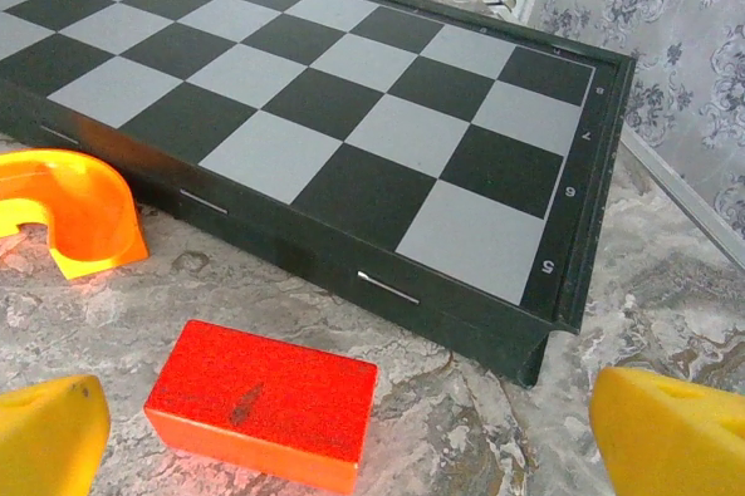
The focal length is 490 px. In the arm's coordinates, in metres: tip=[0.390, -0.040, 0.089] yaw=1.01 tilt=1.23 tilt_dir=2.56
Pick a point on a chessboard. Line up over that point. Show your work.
Chessboard: pixel (318, 98)
Spot straight below the gripper: (341, 472)
Gap right in the picture ≈ -0.010 m
Gap up in the picture ≈ 0.145 m
Picture right, in the arm's axes = (cos(yaw), sin(yaw)) = (cos(1.01), sin(1.01)) = (0.532, 0.847)
Picture up, in the arm's axes = (-sin(yaw), cos(yaw)) = (-0.847, 0.532)
Move = gap right * picture right + gap up * picture up = -0.010 * (0.532, 0.847) + 0.145 * (-0.847, 0.532) = (-0.128, 0.069) m
New position = tip + move = (0.390, -0.040) + (-0.128, 0.069) = (0.262, 0.029) m
Length of the move = sqrt((-0.128)^2 + 0.069^2) = 0.145 m
Lined up before moving (within 0.02 m)? 0.145 >= 0.02, so no
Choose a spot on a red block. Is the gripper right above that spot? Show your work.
Red block: pixel (261, 399)
Spot straight below the gripper: (341, 472)
Gap right in the picture ≈ -0.022 m
Gap up in the picture ≈ 0.018 m
Picture right, in the arm's axes = (cos(yaw), sin(yaw)) = (cos(1.01), sin(1.01)) = (0.532, 0.847)
Picture up, in the arm's axes = (-sin(yaw), cos(yaw)) = (-0.847, 0.532)
Move = gap right * picture right + gap up * picture up = -0.022 * (0.532, 0.847) + 0.018 * (-0.847, 0.532) = (-0.027, -0.009) m
New position = tip + move = (0.390, -0.040) + (-0.027, -0.009) = (0.363, -0.049) m
Length of the move = sqrt((-0.027)^2 + (-0.009)^2) = 0.028 m
Lined up (within 0.02 m)? 0.028 >= 0.02, so no
